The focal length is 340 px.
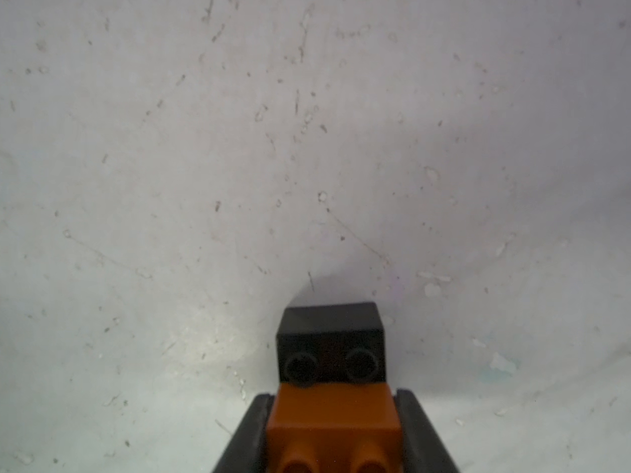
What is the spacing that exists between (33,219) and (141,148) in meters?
0.042

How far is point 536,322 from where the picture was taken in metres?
0.115

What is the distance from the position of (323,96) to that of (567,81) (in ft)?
0.252

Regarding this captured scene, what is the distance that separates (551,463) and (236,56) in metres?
0.172

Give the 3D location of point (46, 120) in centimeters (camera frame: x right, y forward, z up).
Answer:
(-8.4, 10.8, 3.4)

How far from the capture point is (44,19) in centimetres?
10.3

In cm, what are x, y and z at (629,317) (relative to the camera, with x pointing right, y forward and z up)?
(10.9, 11.4, -2.6)

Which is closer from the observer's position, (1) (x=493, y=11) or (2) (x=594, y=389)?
(1) (x=493, y=11)

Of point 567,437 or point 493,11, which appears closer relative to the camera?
point 493,11

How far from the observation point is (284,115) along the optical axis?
10.6cm

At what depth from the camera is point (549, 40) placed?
99 mm

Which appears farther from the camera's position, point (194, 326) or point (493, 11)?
point (194, 326)

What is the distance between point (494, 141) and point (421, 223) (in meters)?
0.033

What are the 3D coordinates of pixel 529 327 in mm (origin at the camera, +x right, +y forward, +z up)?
(74, 116, -29)

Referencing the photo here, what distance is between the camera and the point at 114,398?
125 millimetres

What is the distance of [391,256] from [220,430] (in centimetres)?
8.5

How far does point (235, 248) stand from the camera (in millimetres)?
114

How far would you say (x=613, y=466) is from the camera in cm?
12.4

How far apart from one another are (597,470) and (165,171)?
0.183 m

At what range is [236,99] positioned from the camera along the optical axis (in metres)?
0.105

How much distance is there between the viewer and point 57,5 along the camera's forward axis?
0.335 ft
